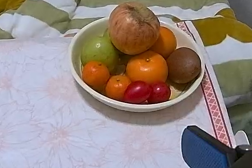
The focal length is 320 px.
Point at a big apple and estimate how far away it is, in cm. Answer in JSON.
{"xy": [134, 29], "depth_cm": 40.1}
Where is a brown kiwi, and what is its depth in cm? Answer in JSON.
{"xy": [184, 65], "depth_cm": 42.0}
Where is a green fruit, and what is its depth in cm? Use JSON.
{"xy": [99, 53], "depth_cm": 44.2}
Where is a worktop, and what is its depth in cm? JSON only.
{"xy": [36, 112], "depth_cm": 42.5}
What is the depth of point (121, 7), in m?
0.42
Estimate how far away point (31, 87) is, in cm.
46.0
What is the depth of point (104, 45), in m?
0.45
